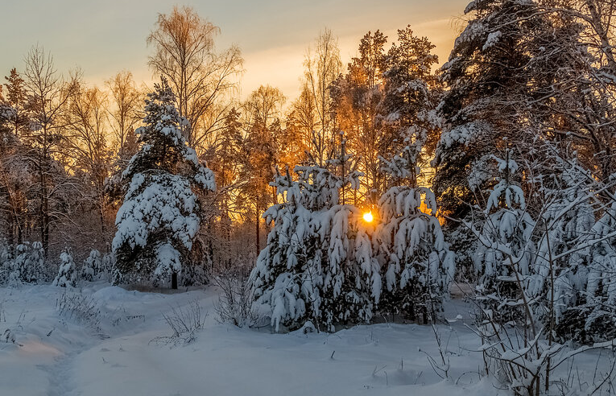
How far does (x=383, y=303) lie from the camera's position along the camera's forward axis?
944 cm

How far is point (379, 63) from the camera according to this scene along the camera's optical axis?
23.1 m

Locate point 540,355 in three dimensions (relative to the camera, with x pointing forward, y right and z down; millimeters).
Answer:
(3895, 1875, 1267)

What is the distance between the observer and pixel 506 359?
3784mm

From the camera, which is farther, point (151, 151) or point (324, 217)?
point (151, 151)

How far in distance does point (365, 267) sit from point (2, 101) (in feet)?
70.3

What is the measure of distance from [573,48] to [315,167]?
17.9 ft

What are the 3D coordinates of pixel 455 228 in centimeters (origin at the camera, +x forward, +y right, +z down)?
(1365, 423, 88)

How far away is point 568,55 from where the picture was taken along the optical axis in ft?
32.4

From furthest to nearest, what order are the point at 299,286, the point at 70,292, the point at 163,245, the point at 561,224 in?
the point at 163,245 → the point at 70,292 → the point at 299,286 → the point at 561,224

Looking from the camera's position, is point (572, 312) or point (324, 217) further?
point (324, 217)

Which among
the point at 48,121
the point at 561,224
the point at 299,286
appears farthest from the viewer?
the point at 48,121

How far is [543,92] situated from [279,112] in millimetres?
21303

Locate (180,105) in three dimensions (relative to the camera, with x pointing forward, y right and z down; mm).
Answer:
(21635, -6057, -4386)

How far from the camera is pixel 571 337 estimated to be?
281 inches

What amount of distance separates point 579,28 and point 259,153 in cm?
2074

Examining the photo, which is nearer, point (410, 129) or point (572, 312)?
point (572, 312)

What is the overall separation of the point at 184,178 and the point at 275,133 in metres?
12.2

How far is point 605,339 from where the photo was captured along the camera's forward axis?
22.7 feet

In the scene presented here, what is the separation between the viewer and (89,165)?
2640cm

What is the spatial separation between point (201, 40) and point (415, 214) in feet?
53.0

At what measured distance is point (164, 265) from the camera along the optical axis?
1677 cm

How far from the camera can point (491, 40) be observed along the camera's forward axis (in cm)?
1246
